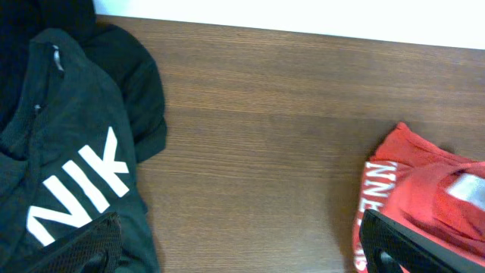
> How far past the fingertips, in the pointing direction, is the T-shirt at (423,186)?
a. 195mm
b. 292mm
a
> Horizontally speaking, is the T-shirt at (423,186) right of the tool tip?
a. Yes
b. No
a
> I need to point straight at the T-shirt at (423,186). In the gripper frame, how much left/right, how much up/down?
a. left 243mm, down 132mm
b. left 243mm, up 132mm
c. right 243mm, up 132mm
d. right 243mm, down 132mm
d
